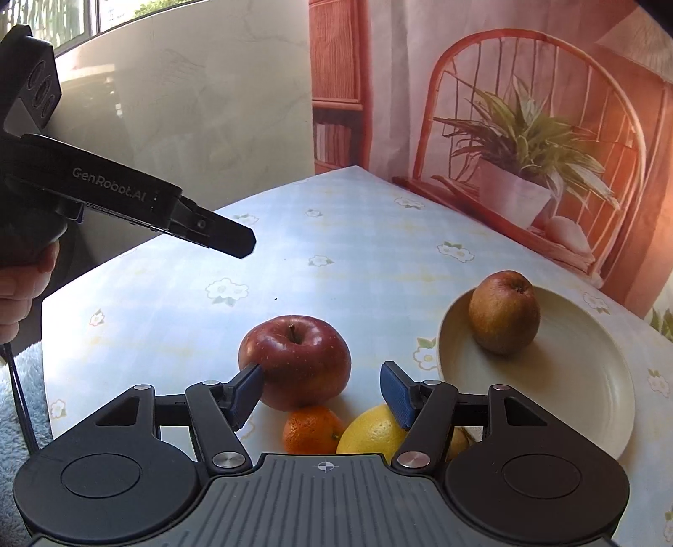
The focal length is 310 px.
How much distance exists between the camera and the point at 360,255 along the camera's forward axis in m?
0.34

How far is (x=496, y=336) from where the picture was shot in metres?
0.21

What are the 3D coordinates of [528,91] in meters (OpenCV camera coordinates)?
(0.311, -0.305, 0.325)

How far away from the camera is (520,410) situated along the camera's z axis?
71 mm

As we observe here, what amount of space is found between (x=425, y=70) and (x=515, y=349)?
0.50m

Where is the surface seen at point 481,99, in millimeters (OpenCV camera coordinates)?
(260, -317, 395)

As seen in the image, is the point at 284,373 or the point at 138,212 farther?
the point at 284,373

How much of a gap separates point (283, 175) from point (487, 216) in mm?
714

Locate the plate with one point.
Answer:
(589, 379)

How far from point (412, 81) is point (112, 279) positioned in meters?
0.58

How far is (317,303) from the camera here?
0.29m

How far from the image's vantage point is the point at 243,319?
271mm

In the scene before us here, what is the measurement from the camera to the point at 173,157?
0.88 meters

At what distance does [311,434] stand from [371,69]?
0.64 meters

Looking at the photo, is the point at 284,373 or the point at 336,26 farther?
the point at 336,26

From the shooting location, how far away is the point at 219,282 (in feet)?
1.02

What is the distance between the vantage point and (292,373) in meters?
0.17
